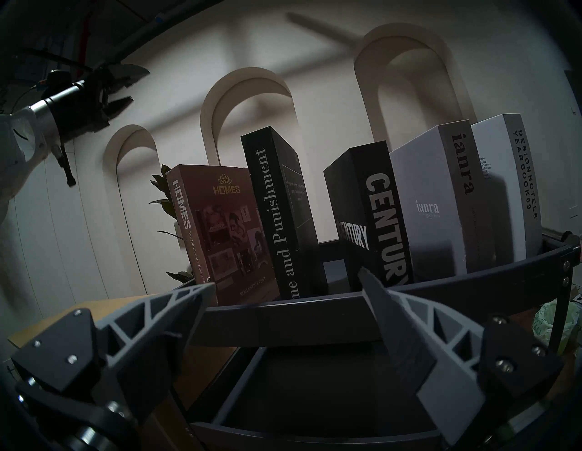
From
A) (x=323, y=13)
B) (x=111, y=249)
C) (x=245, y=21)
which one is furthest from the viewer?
(x=111, y=249)

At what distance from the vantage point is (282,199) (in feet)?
0.860

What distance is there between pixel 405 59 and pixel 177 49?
198.5 centimetres

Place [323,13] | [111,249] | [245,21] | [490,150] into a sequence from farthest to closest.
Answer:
[111,249], [245,21], [323,13], [490,150]

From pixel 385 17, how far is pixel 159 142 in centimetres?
213.7

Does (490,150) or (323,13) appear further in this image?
(323,13)

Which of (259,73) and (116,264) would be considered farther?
(116,264)

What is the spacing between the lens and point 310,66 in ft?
5.048

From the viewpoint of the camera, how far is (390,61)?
1577mm

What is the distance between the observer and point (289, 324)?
0.265 meters

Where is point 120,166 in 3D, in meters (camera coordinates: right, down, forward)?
(-1.849, -0.665, 2.217)

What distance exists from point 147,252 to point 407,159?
8.531 ft

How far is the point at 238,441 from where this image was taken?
1.139ft

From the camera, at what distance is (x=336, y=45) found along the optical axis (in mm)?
1477

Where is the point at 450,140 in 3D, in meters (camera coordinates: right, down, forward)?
(0.178, -0.094, 0.219)

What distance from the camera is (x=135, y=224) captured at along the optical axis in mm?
2254

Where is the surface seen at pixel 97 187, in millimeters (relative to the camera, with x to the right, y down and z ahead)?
(-2023, -411, 2074)

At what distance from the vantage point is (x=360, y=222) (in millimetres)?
276

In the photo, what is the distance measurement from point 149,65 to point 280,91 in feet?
4.397

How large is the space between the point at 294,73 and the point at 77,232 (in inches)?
104.03

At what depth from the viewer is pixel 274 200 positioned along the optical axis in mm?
265

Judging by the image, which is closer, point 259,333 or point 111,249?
point 259,333

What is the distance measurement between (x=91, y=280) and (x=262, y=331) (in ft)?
9.155
